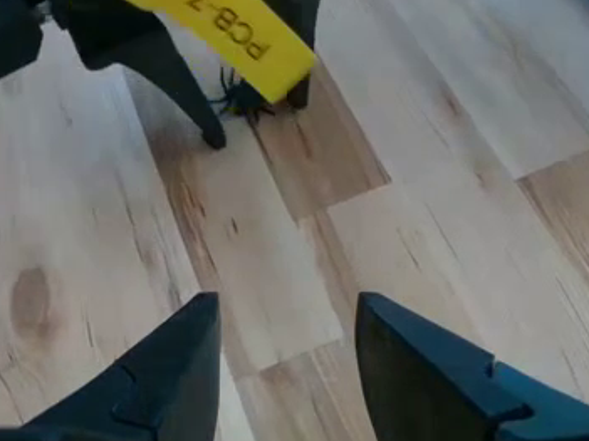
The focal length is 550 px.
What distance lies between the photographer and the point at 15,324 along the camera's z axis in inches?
8.09

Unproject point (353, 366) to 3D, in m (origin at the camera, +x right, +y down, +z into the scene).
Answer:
(0.021, 0.052, 0.198)

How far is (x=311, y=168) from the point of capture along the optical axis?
0.23 meters

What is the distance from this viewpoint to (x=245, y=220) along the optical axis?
0.727 feet

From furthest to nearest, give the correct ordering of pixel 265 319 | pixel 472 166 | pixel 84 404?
pixel 472 166 → pixel 265 319 → pixel 84 404

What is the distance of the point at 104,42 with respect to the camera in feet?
0.61

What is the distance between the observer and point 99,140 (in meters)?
0.24

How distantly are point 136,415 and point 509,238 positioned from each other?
0.19 meters

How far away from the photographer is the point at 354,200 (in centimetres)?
22.4

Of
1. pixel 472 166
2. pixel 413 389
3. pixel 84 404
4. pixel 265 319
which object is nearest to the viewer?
pixel 84 404

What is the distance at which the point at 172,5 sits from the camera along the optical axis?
154 mm

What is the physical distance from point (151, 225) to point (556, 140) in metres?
0.17

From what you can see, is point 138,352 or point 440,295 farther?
point 440,295

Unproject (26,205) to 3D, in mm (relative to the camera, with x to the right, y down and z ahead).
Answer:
(-117, -7, 227)

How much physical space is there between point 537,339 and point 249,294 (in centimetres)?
10.4

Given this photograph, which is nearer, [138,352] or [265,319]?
[138,352]

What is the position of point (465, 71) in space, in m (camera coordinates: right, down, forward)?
(0.075, -0.066, 0.249)

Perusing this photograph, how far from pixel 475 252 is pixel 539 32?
4.48 inches

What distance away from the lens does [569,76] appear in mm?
246

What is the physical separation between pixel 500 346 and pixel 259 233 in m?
0.10

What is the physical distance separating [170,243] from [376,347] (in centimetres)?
14.0

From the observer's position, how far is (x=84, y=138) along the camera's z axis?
0.788 ft

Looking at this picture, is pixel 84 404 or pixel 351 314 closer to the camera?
pixel 84 404
